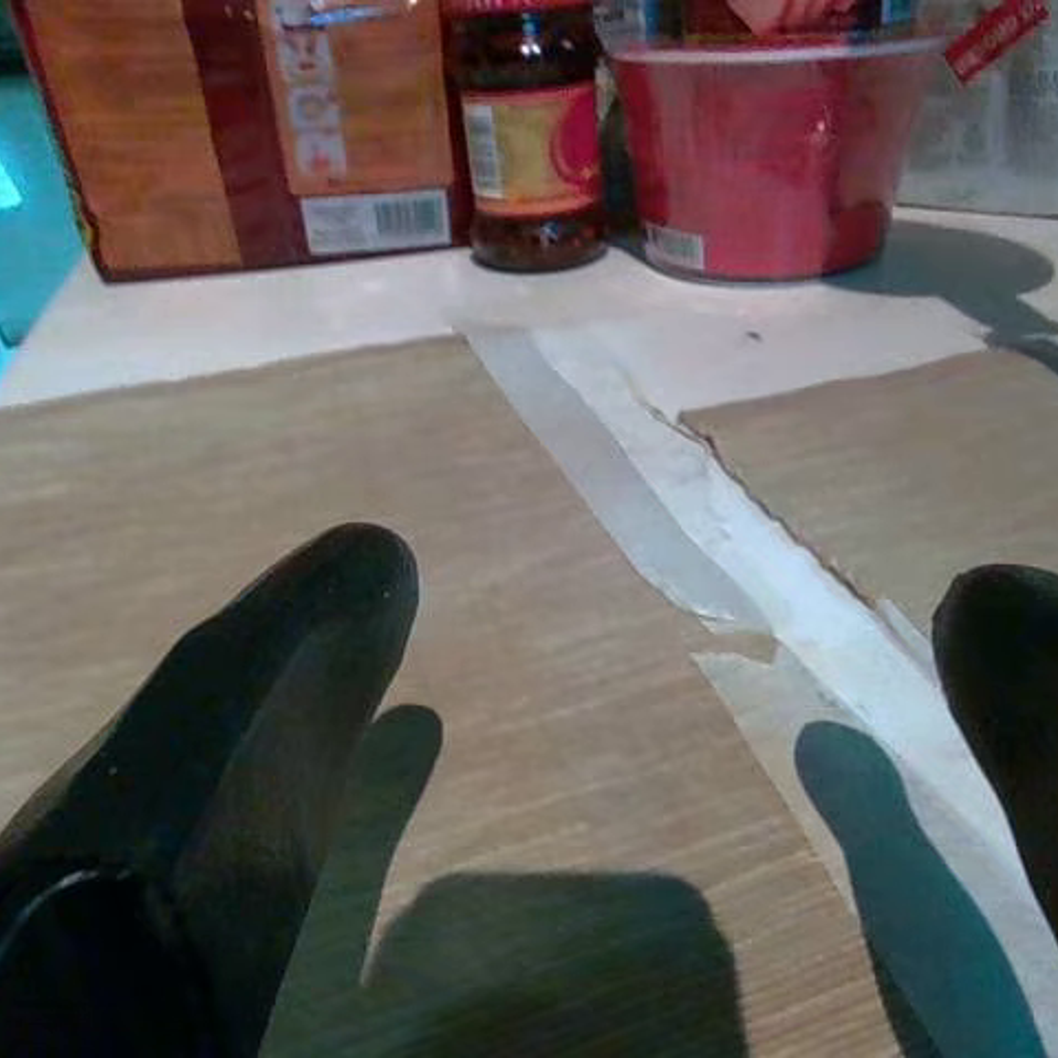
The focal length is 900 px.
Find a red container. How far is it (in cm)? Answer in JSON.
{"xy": [765, 148], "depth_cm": 31.4}
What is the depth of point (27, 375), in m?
0.302
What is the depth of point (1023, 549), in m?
0.188
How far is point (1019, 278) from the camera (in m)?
0.336
